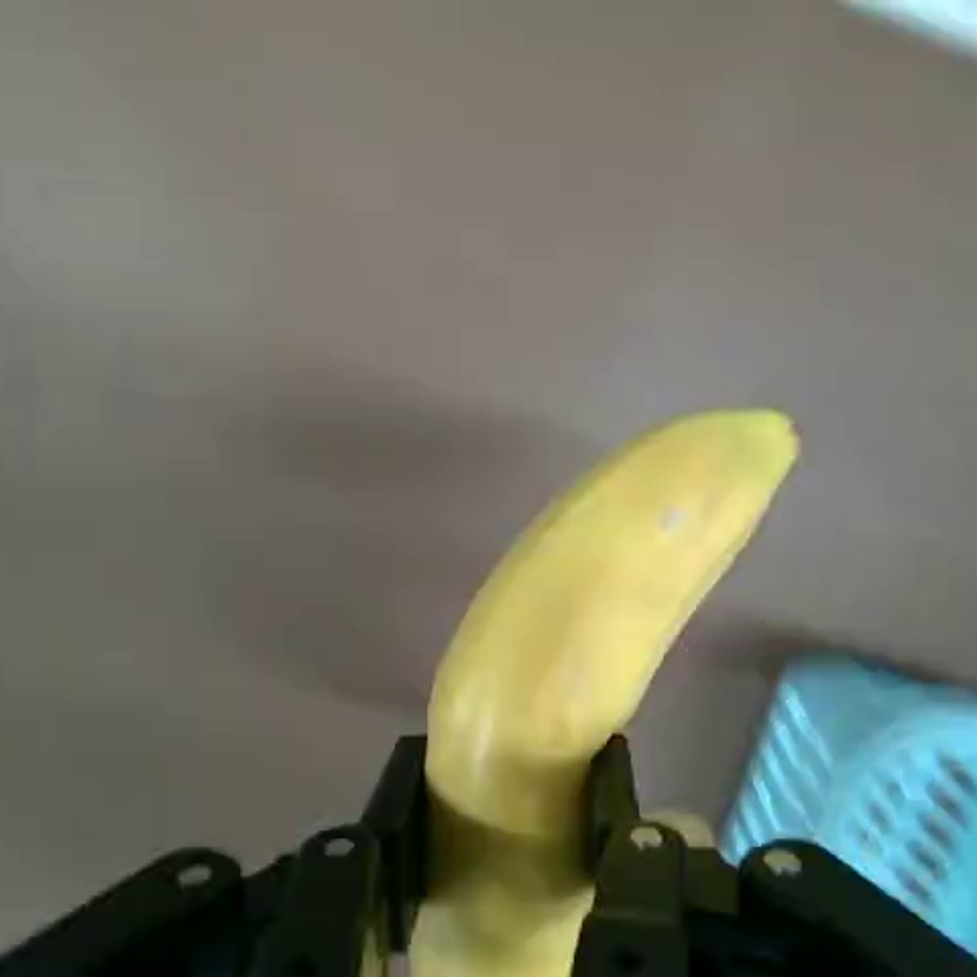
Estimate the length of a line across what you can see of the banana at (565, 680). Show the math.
Actual size ≈ 3.5 cm
Edges: (458, 633), (633, 711)
Apparent size = sqrt((633 - 458)^2 + (711 - 633)^2) = 192 px
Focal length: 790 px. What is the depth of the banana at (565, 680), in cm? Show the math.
Distance from the camera = focal length * actual size / apparent size = 790 * 3.5 / 192 = 14.4 cm
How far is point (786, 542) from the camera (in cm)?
43.9
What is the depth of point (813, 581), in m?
0.44
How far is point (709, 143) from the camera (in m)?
0.42
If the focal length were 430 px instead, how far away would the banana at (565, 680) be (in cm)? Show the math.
Distance from the camera = focal length * actual size / apparent size = 430 * 3.5 / 192 = 7.8 cm
